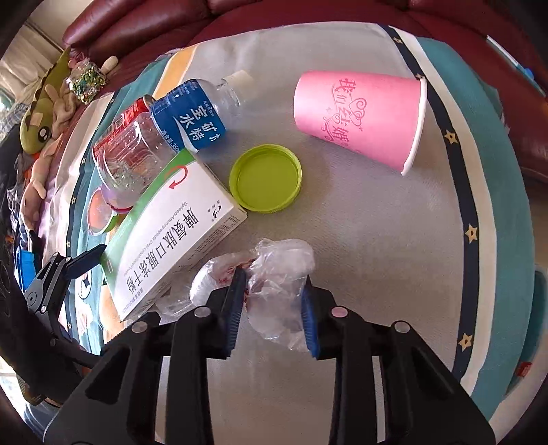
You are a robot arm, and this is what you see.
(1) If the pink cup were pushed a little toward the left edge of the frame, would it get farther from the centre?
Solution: no
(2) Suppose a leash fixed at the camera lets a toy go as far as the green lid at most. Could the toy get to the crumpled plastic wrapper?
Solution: yes
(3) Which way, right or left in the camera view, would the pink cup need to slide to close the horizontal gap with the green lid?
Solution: left
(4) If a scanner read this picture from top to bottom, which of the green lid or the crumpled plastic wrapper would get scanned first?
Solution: the green lid
